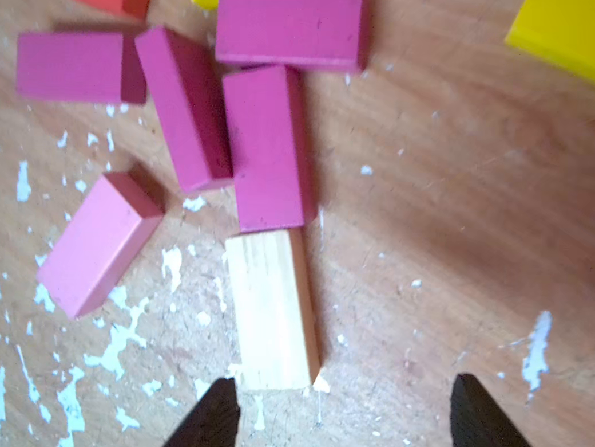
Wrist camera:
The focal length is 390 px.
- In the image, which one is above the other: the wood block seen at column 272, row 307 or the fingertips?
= the wood block seen at column 272, row 307
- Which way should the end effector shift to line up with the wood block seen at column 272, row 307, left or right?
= left
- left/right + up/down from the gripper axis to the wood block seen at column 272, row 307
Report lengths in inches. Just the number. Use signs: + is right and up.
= (-1.3, -1.1)
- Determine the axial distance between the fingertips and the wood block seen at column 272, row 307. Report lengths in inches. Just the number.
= 2.4
